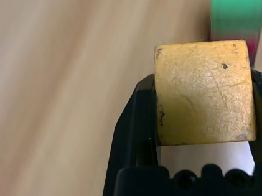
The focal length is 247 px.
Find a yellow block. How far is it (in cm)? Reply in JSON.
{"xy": [206, 94], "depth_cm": 10.1}
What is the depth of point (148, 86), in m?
0.108
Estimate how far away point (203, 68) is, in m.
0.103
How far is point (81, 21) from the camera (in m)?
0.283
